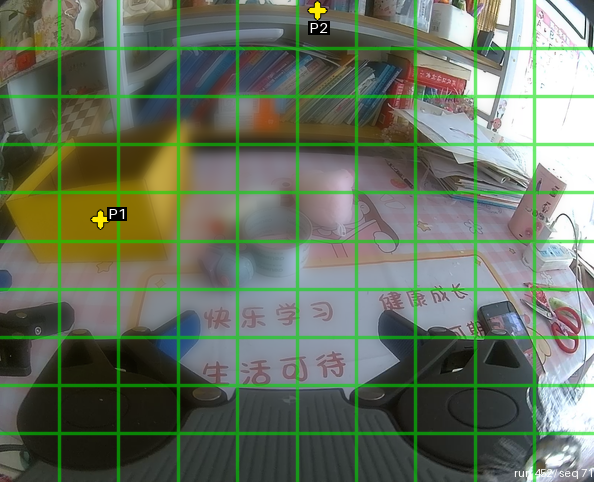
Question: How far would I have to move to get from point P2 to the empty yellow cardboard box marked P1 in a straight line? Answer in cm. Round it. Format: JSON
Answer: {"value_cm": 53}

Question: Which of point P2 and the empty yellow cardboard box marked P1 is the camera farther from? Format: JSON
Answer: {"value": "point P2"}

